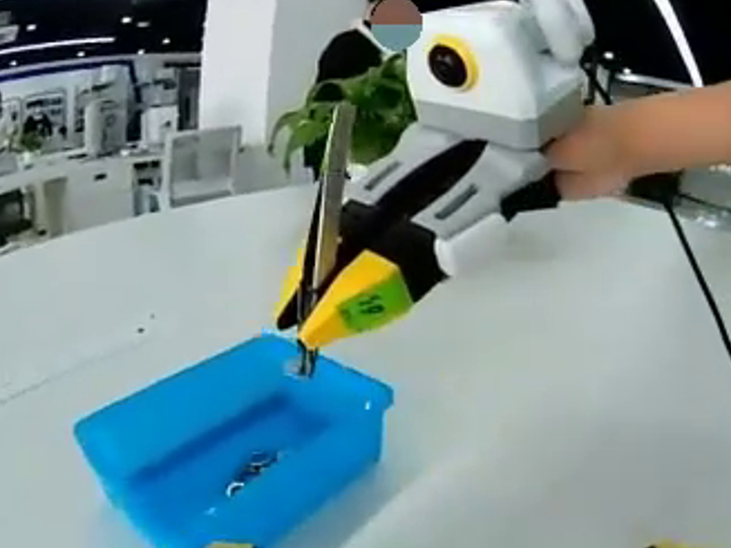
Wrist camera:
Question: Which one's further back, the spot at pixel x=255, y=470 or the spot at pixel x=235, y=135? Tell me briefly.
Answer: Looks like the spot at pixel x=235, y=135.

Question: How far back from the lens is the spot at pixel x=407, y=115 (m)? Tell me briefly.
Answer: Approximately 0.64 metres.

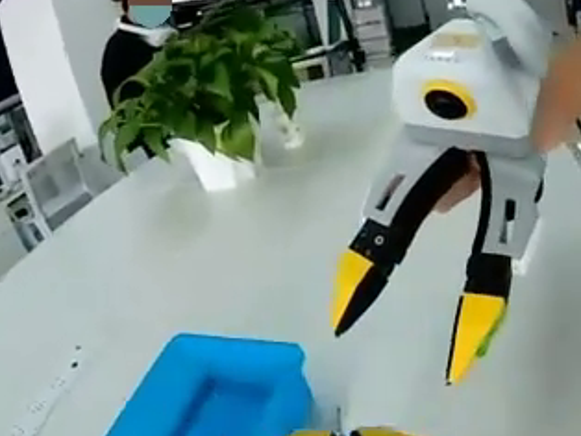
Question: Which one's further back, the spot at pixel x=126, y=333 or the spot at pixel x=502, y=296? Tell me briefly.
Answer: Looks like the spot at pixel x=126, y=333.

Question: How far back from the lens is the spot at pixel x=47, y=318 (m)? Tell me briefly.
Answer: Approximately 0.52 metres.

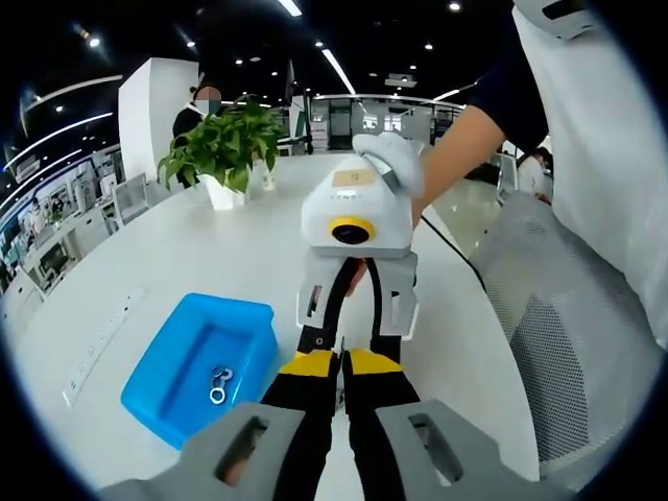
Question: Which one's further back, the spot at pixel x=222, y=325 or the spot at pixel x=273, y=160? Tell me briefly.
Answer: Looks like the spot at pixel x=273, y=160.

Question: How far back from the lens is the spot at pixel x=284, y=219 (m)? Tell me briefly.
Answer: Approximately 0.53 metres.

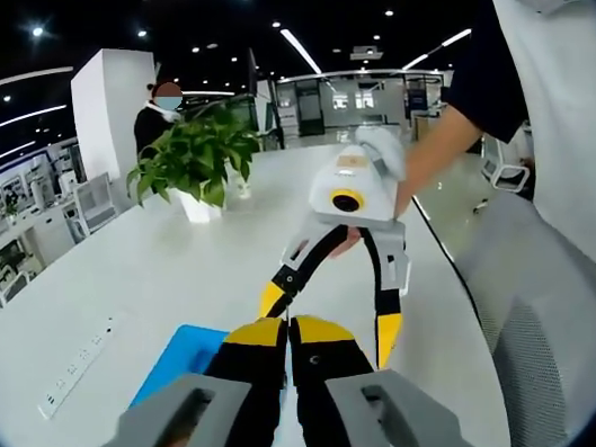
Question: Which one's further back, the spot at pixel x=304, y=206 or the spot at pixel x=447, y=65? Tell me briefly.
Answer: Looks like the spot at pixel x=447, y=65.

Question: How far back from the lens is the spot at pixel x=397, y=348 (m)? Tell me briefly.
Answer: Approximately 0.25 metres.

